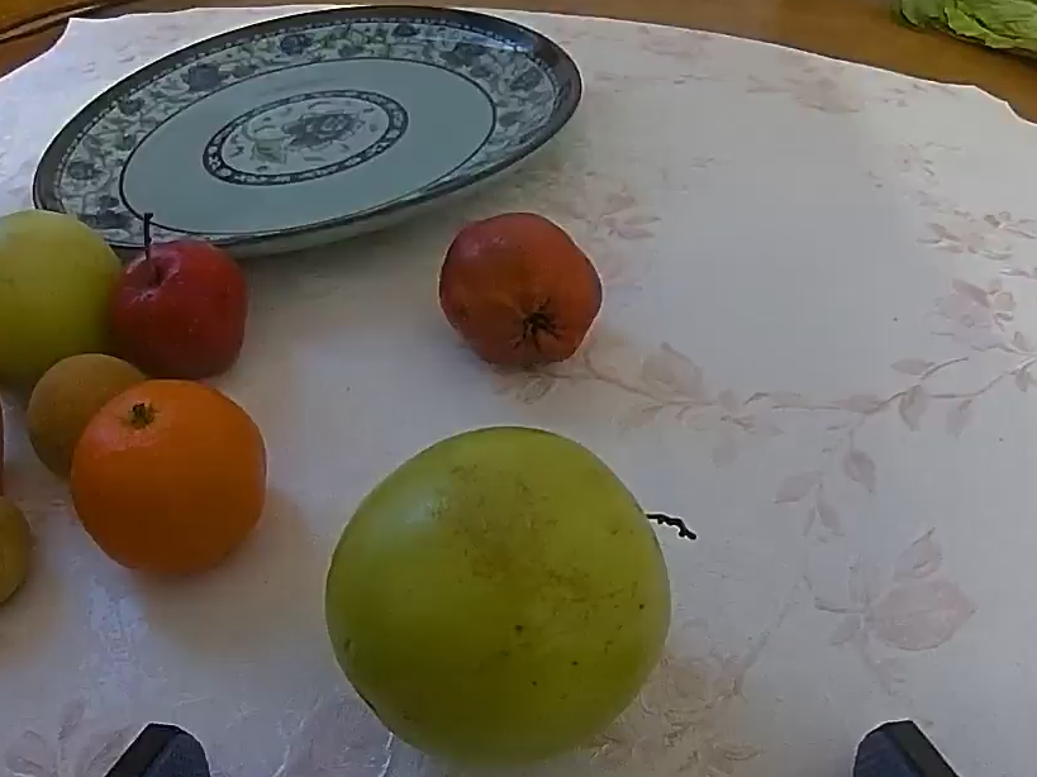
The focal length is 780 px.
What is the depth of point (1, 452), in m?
0.14
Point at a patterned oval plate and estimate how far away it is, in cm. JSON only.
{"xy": [304, 129], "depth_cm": 22.6}
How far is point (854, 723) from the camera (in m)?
0.12
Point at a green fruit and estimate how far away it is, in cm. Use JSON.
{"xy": [494, 604], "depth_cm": 8.9}
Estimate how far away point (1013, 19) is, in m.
0.33
